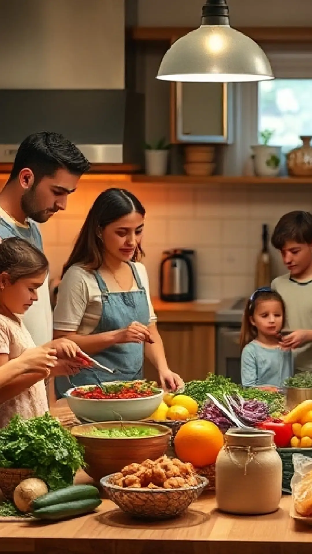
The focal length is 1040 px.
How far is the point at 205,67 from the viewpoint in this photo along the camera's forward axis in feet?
9.82

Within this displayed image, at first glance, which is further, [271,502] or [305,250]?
[305,250]

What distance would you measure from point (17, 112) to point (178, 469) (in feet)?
11.7

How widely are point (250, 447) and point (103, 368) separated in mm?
606

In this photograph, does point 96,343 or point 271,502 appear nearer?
point 271,502

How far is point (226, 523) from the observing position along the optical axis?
7.02 feet

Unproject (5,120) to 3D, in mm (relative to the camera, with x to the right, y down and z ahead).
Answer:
(-783, -817, 5418)

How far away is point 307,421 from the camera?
8.05 ft

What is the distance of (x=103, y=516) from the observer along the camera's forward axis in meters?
2.18

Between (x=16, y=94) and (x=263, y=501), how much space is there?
3.66 metres

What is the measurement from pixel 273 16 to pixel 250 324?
2299mm

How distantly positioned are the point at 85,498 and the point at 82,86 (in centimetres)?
351

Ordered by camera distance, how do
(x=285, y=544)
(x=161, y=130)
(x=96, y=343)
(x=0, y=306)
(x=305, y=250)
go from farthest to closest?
(x=161, y=130) > (x=305, y=250) > (x=96, y=343) > (x=0, y=306) > (x=285, y=544)

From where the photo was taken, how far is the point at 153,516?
2.13 metres

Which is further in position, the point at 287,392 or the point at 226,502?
the point at 287,392

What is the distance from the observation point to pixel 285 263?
4320mm

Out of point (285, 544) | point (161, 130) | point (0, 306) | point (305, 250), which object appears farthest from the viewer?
point (161, 130)

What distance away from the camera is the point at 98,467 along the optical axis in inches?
93.2

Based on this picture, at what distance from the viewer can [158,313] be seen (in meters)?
5.21

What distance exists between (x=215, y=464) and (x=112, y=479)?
277mm

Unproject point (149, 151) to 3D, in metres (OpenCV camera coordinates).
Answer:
(-0.04, -0.70, 5.73)

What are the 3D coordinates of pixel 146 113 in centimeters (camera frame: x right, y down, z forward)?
(-6, -94, 593)

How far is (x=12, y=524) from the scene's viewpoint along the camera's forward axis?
212cm
